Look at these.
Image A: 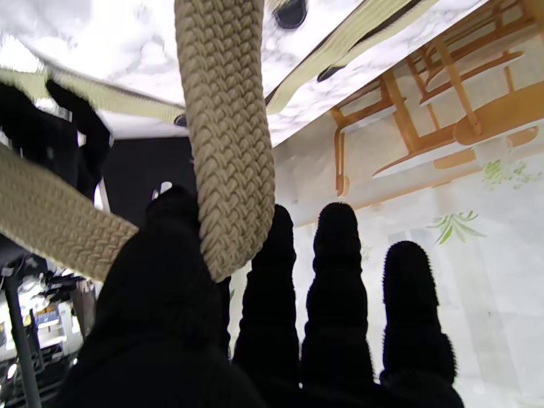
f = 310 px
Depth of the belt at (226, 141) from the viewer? About 0.093 m from the camera.
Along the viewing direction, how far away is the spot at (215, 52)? That's 0.091 m.
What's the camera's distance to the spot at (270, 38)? Estimated at 0.336 m.
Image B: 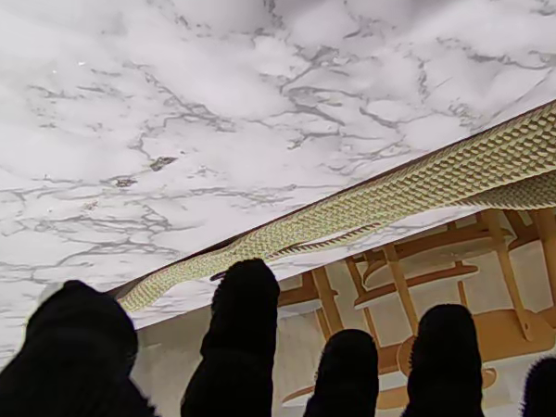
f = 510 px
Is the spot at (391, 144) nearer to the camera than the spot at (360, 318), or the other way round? The spot at (391, 144).
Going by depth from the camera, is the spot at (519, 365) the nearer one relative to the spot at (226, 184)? No
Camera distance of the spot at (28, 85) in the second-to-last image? The camera is 0.306 m from the spot at (28, 85) in the second-to-last image.
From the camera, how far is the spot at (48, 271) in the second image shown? 0.355 m, roughly.
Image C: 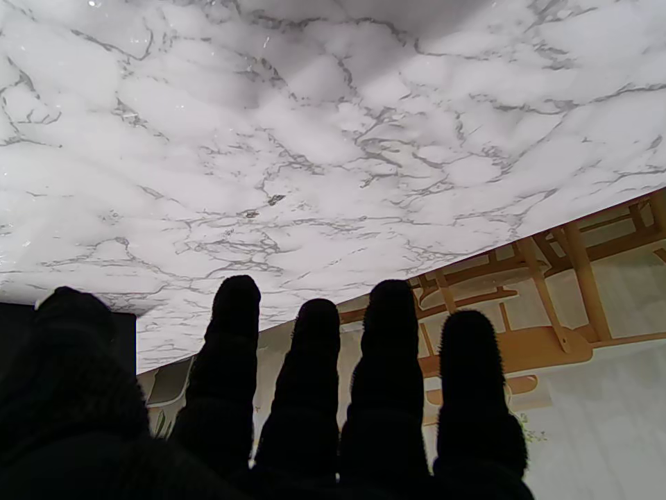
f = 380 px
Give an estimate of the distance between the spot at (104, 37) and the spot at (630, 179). My estimate is 0.391 m.
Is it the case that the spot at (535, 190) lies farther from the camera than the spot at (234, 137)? Yes
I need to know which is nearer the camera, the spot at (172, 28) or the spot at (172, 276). The spot at (172, 28), it seems.
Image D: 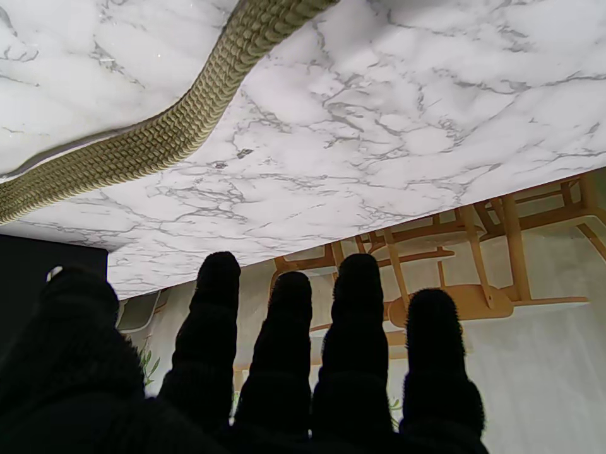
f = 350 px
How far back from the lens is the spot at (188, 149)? That's 0.218 m.
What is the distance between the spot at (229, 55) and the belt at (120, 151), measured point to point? I get 0.104 m.
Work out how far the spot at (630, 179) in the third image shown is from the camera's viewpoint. Maybe 0.345 m.
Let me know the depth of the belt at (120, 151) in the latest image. Roughly 0.214 m from the viewpoint.
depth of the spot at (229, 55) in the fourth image That's 0.161 m.
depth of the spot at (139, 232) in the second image That's 0.320 m.
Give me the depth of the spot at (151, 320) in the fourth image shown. It's about 0.849 m away.
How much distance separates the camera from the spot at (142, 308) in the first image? Looks like 0.058 m.
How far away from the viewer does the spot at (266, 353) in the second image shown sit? Approximately 0.130 m.
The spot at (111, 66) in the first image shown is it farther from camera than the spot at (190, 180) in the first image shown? No
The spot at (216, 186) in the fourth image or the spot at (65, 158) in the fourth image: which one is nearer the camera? The spot at (65, 158) in the fourth image is in front.
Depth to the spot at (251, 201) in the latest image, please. It's roughly 0.339 m from the lens.
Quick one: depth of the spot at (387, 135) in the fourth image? Roughly 0.263 m.
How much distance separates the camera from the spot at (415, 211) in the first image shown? The spot at (415, 211) in the first image shown sits about 0.582 m away.
